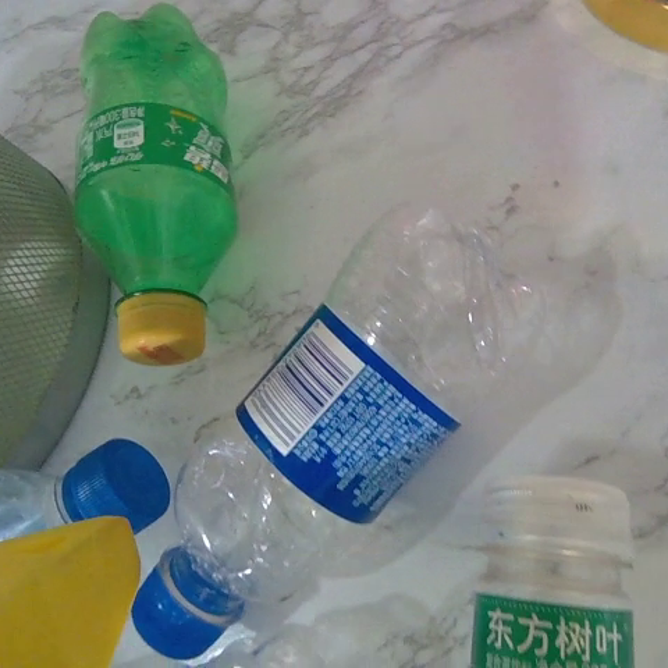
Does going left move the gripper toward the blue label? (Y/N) Y.
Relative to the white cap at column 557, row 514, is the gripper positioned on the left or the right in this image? Left.
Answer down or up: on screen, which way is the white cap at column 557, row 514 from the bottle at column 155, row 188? Down.
